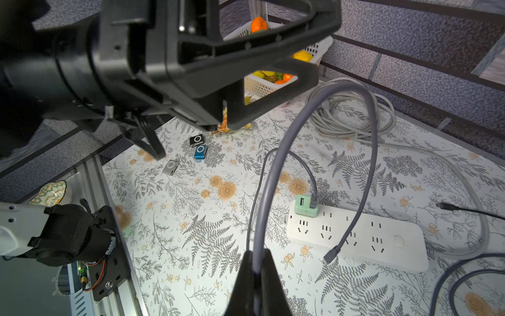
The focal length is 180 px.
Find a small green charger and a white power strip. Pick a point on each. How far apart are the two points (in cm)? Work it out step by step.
Small green charger: at (304, 202), depth ≈ 32.6 cm
White power strip: at (384, 240), depth ≈ 30.9 cm
Difference in the image plane ≈ 14.8 cm
Depth difference = 32.6 − 30.9 = 1.7 cm
Straight-line distance = √(difference in the image plane² + depth difference²) = √(14.8² + 1.7²) = 14.9 cm
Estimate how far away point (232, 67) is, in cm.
8.8
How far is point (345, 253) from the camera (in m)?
0.312
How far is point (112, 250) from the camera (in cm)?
39.8
